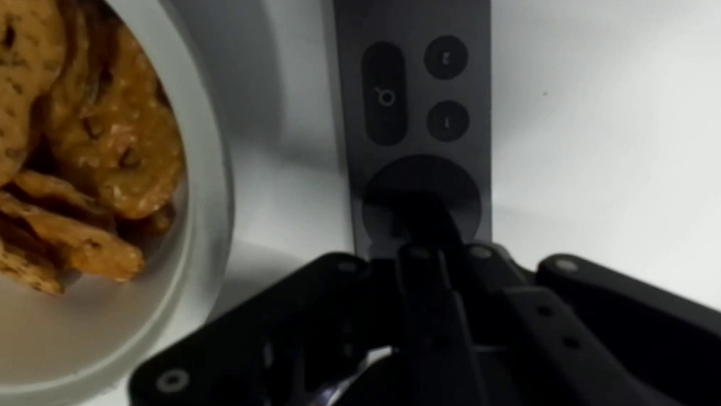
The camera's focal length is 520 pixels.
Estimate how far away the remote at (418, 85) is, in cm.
15.9
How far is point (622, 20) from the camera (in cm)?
15.9
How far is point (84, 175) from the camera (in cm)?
15.2
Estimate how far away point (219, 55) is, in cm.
17.0
